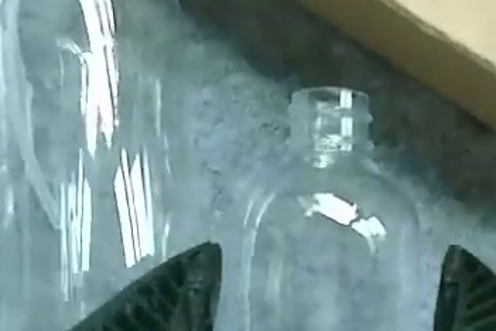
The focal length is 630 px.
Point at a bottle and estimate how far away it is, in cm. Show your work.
Location: (93, 128)
Edges: (2, 130), (185, 127)
Apparent span = √((185 − 2)² + (130 − 127)²) = 183 px
Actual span ≈ 4.7 cm
Depth = focal length × actual span ÷ apparent span = 630 × 4.7 ÷ 183 = 16.2 cm
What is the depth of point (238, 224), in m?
0.162
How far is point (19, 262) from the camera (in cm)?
16.0
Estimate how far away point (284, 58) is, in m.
0.169
